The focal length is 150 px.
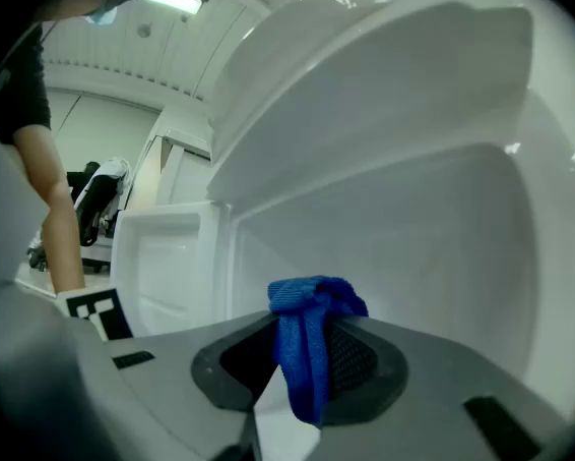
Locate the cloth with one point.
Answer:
[306, 338]

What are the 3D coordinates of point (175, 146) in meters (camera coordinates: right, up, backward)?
(-0.503, 0.379, -0.562)

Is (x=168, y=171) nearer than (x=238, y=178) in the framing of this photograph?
No

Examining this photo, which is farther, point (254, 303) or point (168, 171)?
point (168, 171)

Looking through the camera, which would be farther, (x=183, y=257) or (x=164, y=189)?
(x=164, y=189)

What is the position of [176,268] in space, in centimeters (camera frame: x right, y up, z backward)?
(-19.4, -6.3, -23.3)

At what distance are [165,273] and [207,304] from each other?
5.51 inches

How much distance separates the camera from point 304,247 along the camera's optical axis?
8.91 inches

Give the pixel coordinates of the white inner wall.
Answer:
(428, 236)

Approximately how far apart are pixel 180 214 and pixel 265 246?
147 mm

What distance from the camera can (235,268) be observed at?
0.627 ft

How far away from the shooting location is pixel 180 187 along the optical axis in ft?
1.894

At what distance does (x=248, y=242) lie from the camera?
205mm

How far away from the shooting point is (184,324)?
212 mm

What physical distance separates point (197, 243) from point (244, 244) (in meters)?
0.065

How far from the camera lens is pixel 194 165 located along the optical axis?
0.621 meters

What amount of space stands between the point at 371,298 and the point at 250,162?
24.3 centimetres

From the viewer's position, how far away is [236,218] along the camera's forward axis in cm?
20.8

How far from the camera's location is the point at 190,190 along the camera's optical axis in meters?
0.601
